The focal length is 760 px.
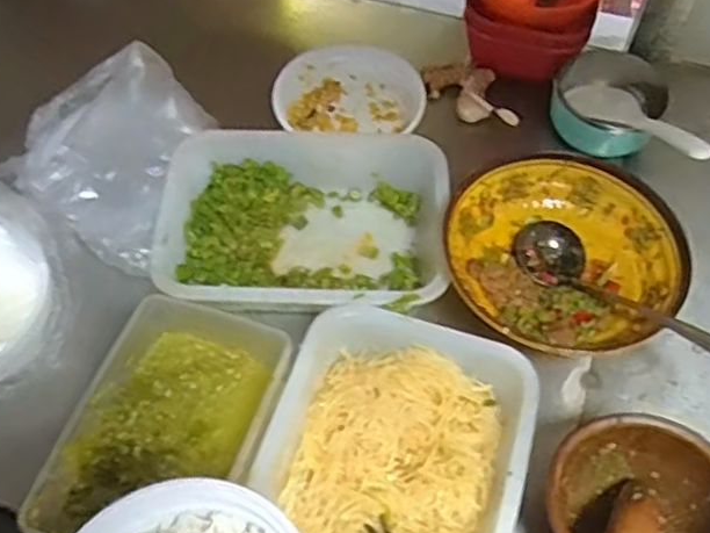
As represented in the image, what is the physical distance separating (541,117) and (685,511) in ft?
1.546

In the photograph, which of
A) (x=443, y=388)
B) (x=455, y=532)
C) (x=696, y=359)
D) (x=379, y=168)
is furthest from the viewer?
(x=379, y=168)

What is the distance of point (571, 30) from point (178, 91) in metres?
0.452

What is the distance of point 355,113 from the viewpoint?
0.931m

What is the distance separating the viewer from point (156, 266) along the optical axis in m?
0.737

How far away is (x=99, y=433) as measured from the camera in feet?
2.176

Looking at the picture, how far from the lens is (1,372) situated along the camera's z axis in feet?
2.290

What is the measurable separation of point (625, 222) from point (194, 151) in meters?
0.452

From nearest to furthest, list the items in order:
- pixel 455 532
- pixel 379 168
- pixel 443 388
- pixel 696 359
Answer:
pixel 455 532 → pixel 443 388 → pixel 696 359 → pixel 379 168

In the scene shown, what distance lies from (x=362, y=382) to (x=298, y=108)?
37.8cm

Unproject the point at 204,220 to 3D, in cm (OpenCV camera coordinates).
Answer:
(-15.4, -4.8, 78.5)

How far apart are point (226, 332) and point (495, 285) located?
263mm

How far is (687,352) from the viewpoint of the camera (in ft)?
2.481

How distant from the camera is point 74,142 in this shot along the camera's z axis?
75.1 cm

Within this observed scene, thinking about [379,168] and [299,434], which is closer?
[299,434]

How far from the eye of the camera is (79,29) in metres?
1.281

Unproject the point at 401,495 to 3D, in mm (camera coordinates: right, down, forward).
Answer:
(39, 191, 639)

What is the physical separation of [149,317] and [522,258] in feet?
1.226

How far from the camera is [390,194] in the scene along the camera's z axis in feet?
2.767

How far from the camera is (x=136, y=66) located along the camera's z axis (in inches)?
31.43

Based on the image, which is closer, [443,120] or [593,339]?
[593,339]

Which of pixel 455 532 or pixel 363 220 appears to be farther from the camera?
pixel 363 220

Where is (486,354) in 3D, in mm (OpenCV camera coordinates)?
(118, 79, 685)
